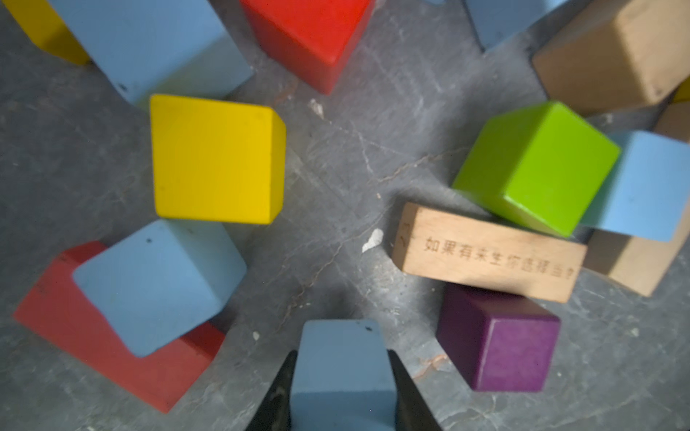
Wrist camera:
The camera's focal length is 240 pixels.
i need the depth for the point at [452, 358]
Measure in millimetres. 102 millimetres.
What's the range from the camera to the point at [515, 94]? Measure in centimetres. 10.0 centimetres.
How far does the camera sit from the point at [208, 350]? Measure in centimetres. 9.2 centimetres.
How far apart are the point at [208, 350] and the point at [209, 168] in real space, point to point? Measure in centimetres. 6.7 centimetres.
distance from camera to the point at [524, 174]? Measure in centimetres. 7.5 centimetres.
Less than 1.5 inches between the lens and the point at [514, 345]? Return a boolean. False
